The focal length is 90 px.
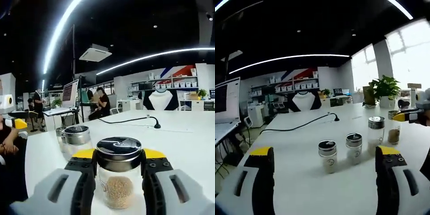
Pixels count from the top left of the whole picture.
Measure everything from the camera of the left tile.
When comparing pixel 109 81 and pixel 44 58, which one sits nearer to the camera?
pixel 44 58

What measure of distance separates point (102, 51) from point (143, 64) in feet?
9.642

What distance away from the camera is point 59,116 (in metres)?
1.906

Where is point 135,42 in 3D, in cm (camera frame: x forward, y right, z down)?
(254.6, 89.6, -222.9)

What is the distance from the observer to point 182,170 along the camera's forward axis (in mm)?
129

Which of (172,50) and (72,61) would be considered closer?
(72,61)

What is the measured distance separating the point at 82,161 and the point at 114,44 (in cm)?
347.3

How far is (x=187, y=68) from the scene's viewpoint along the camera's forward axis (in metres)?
3.142

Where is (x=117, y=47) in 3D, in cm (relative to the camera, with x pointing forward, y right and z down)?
(294.4, 32.4, -221.2)

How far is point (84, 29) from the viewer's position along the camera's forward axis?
5.945 feet

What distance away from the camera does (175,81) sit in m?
3.730

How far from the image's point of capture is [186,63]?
10.360ft

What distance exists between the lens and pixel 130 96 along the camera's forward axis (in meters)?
5.442

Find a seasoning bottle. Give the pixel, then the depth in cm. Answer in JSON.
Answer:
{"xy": [119, 177], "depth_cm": 8.2}

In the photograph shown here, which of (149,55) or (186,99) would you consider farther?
(149,55)

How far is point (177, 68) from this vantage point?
364.0 cm

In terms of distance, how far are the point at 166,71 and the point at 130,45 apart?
2.768 m

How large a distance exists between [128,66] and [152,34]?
9.923 feet
